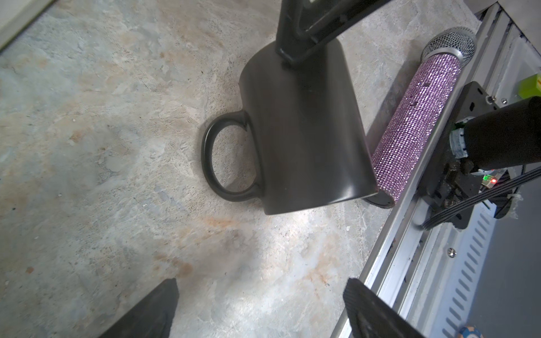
How far sideways, vertically and forward or back is the mug from the tool tip? (in inches) Write numbers in words.
=> One inch to the right, three inches up and three inches forward
how much do we translate the arm in the plane at right angles to the fingers to target the handle
(in inches) Write numbers in words.
=> One inch to the left and two inches up
How far in the gripper's pointing direction does the handle lie beyond the fingertips? (in inches) Write numbers in words.
=> Four inches
